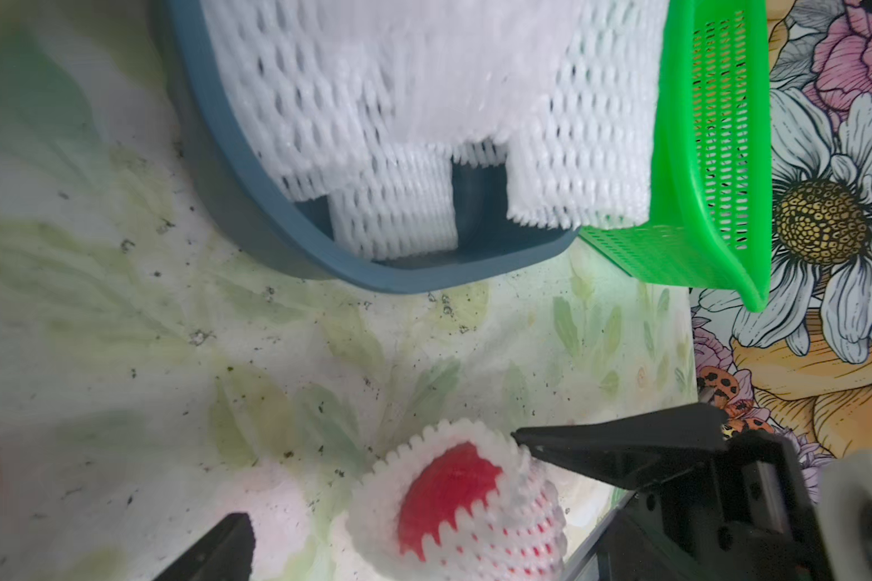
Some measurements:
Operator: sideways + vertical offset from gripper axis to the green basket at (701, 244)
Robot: 5.6 inches right, then 1.3 inches up.
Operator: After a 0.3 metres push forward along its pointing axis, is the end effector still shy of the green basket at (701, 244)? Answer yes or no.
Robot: no
